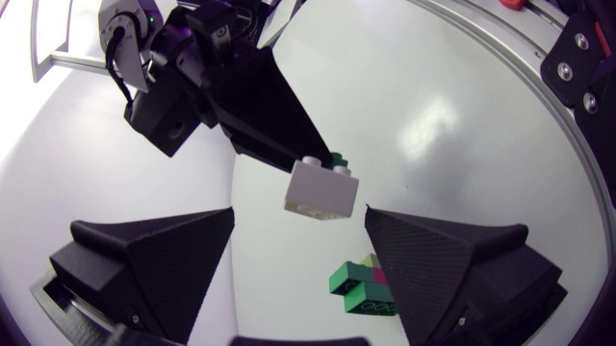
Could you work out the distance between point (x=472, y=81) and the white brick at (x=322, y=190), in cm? ~19.4 cm.
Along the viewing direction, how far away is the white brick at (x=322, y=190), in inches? ~3.8 in.
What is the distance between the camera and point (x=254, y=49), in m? ~0.119 m.
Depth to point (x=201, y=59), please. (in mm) ~116 mm.
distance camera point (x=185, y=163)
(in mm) ~870 mm.
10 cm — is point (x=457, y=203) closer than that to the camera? No.
